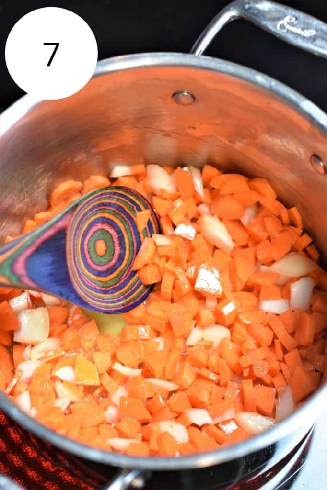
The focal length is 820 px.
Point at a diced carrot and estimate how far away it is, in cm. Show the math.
Position in the image: (281, 332)
Opposite edges: (268, 314), (293, 348)
Size in pixels = sqrt((293 - 268)^2 + (348 - 314)^2) = 42 px
Physical size: about 2.0 cm
Depth = focal length * physical size / size in pixels = 820 * 2.0 / 42 = 39.0 cm
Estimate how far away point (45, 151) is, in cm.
39.6
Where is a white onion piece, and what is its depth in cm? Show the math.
Position in the image: (293, 265)
Opposite edges: (271, 266), (317, 265)
Size in pixels = sqrt((317 - 271)^2 + (266 - 265)^2) = 46 px
Physical size: about 2.3 cm
Depth = focal length * physical size / size in pixels = 820 * 2.3 / 46 = 41.0 cm
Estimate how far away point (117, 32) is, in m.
0.431
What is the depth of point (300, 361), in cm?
38.8
